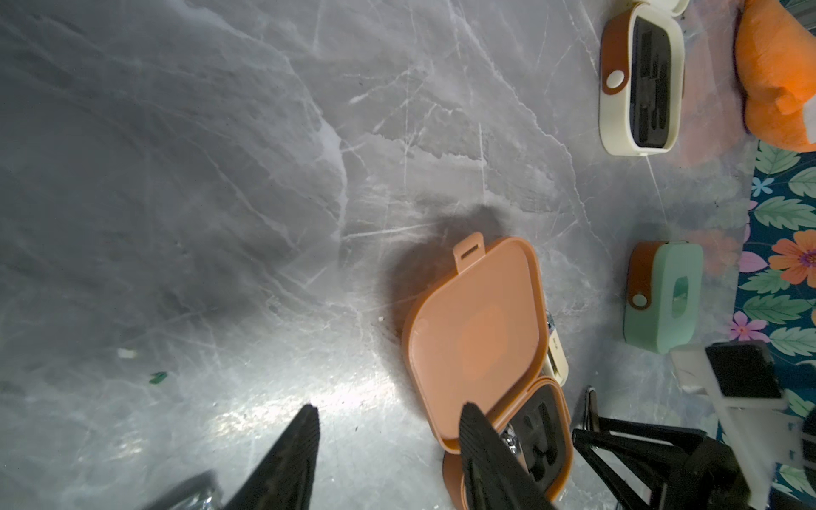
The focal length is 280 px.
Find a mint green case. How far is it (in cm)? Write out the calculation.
Position in the image: (666, 296)
Edge pixels: (657, 352), (668, 242)
Apparent span = √((668 − 657)² + (352 − 242)²) = 111 px
Real span ≈ 10.4 cm
Depth = focal length × real span ÷ apparent span = 280 × 10.4 ÷ 111 = 26.2 cm
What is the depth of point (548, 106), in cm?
21.1
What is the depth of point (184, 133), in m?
0.109
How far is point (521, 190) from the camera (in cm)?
20.4
